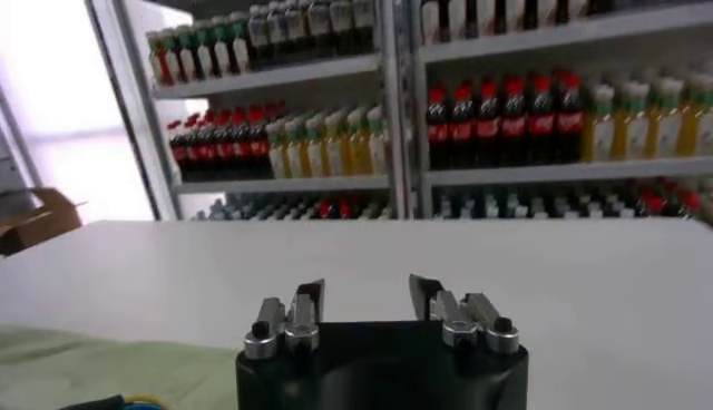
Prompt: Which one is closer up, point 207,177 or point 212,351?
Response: point 212,351

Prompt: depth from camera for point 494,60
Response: approx. 124.3 cm

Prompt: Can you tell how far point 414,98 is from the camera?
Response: approx. 108.0 cm

